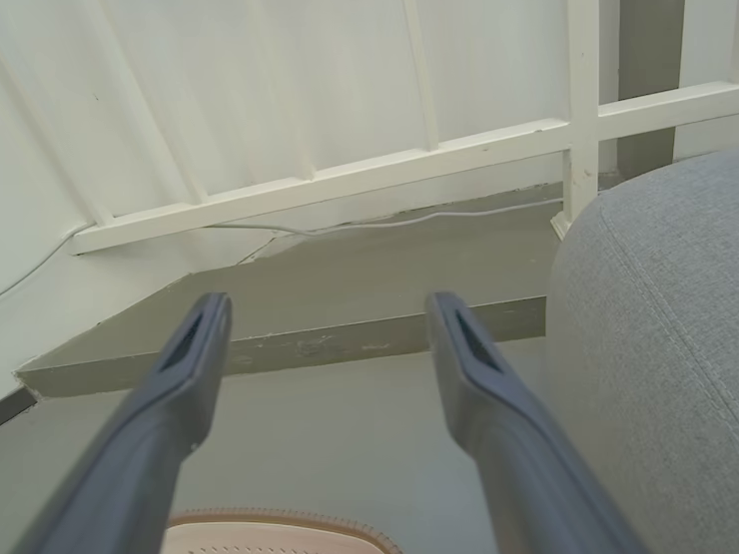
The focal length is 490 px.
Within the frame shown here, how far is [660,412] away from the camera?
269mm

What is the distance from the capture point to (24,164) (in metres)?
0.72

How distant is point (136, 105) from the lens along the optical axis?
2.638 ft

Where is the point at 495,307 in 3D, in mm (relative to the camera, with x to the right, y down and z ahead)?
(172, 42, 694)

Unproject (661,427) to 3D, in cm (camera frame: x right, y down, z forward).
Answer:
(14.9, 7.7, 26.7)

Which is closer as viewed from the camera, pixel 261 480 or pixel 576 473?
pixel 576 473

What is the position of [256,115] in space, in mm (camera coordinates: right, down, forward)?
(-212, -307, 900)

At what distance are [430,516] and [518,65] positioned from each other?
2.252 feet

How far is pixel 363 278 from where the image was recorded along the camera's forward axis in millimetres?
814

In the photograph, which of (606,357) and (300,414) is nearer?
(606,357)

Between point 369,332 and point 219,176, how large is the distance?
453mm

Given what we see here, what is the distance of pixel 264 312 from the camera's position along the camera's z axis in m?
0.80

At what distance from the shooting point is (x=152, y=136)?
840 millimetres

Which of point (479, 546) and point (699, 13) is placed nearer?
point (479, 546)

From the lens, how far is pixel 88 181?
775mm

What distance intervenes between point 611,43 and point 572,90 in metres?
0.28

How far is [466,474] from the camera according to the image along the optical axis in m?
0.57

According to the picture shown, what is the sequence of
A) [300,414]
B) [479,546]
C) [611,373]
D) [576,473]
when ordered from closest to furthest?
[576,473]
[611,373]
[479,546]
[300,414]

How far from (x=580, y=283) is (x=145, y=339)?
2.294 feet

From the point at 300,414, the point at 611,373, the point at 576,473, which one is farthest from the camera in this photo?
the point at 300,414

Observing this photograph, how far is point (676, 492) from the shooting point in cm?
24.7

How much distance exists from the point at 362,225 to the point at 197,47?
0.45 meters

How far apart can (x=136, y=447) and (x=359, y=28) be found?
0.83 m
